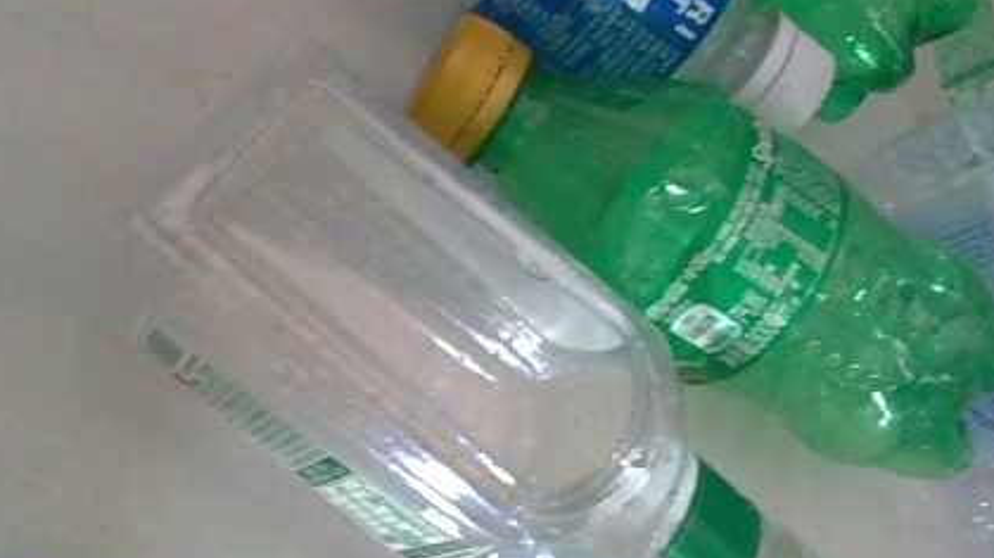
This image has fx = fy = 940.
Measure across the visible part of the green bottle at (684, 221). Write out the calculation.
Actual size ~ 15.2 cm
Opposite edges: (443, 48), (964, 421)
Apparent size = sqrt((964 - 443)**2 + (421 - 48)**2) = 641 px
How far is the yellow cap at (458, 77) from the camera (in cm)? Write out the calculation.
Actual size ~ 1.8 cm
Opposite edges: (433, 60), (505, 110)
Apparent size = sqrt((505 - 433)**2 + (110 - 60)**2) = 88 px
Depth = focal length * actual size / apparent size = 940 * 1.8 / 88 = 19.2 cm
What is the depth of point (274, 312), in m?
0.148
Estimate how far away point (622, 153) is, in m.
0.197
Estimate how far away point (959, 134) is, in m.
0.257
